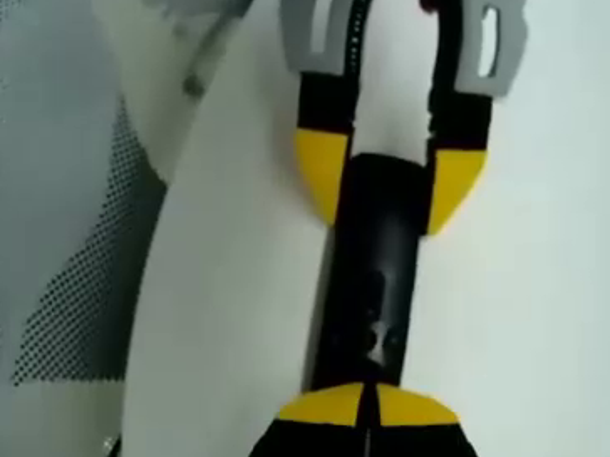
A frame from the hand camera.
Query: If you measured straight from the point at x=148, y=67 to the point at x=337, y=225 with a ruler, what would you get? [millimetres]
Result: 967mm
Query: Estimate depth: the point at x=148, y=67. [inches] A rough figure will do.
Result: 35in
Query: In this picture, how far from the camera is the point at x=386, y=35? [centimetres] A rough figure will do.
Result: 21cm
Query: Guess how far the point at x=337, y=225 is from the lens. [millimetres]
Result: 170mm
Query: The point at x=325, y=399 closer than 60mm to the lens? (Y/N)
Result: N
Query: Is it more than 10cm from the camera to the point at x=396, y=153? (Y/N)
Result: Y
